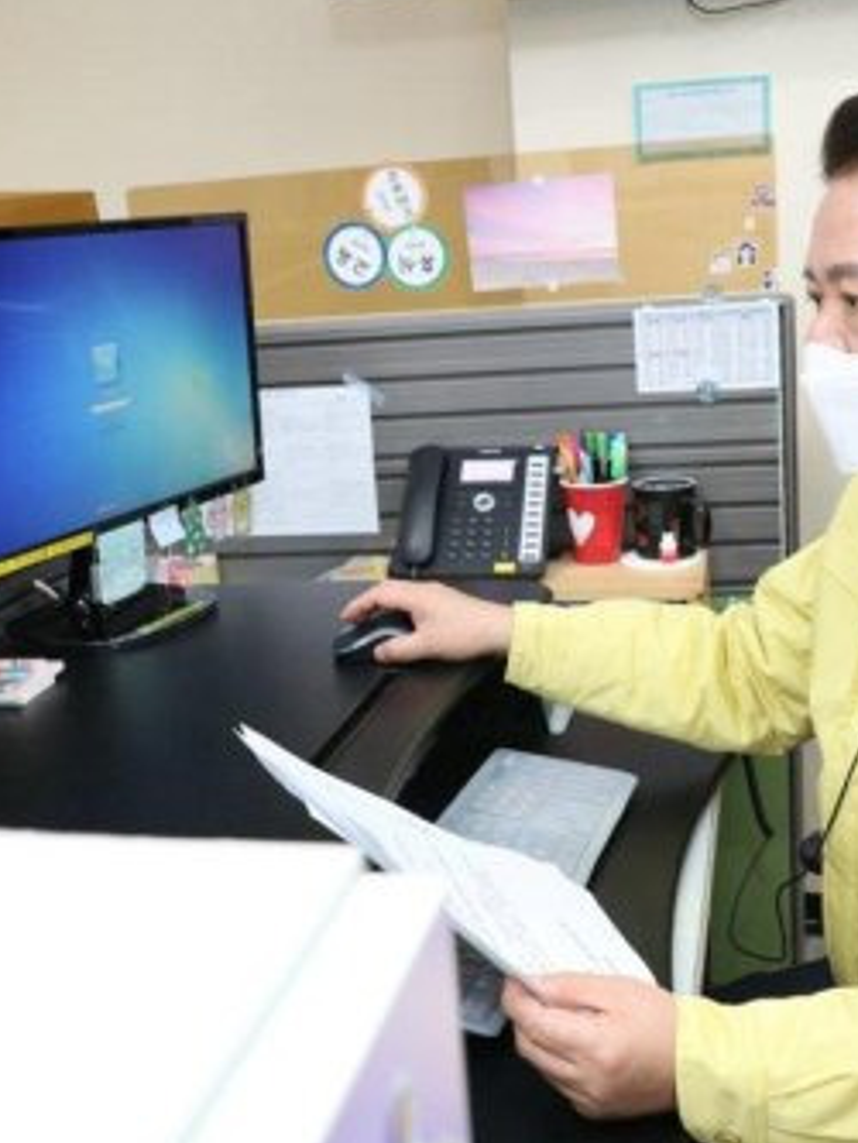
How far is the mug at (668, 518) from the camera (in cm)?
181.4
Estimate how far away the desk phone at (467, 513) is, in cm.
181.7
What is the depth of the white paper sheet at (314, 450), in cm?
191.9
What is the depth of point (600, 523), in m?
1.820
